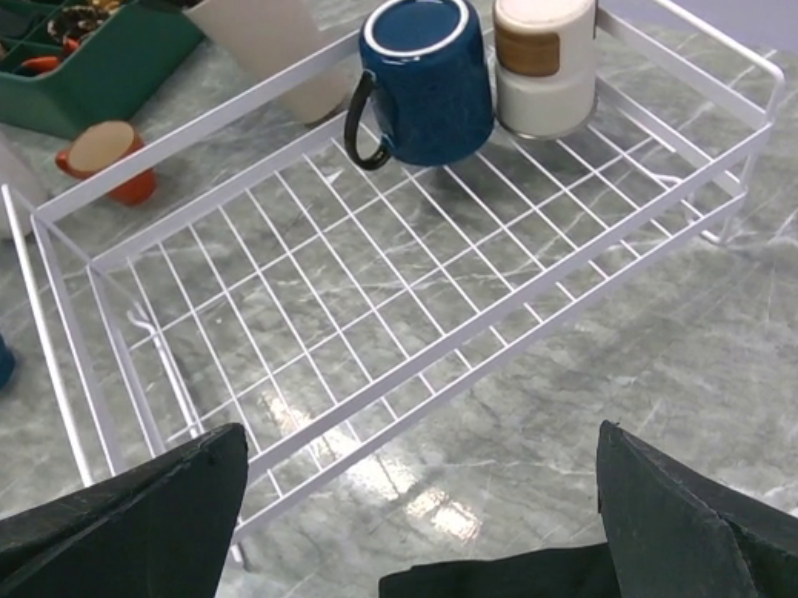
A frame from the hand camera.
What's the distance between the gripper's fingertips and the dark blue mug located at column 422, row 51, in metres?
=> About 0.316 m
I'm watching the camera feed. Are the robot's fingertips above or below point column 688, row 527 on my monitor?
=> Above
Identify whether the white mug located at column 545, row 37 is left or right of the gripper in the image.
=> Right
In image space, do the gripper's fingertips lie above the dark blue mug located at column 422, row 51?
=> No
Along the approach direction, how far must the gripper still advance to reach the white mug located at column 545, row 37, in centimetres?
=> About 32.0 cm
